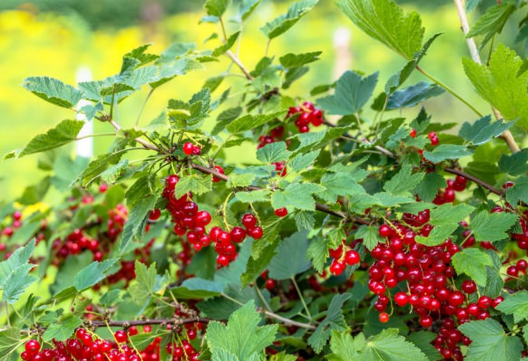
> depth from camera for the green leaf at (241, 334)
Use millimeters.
604 mm.
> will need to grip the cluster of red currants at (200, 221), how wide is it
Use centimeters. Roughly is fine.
About 6 cm, judging by the image.
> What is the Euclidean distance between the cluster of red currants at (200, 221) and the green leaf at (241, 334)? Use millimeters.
Looks like 78 mm.
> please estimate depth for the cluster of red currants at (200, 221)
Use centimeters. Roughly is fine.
60 cm.
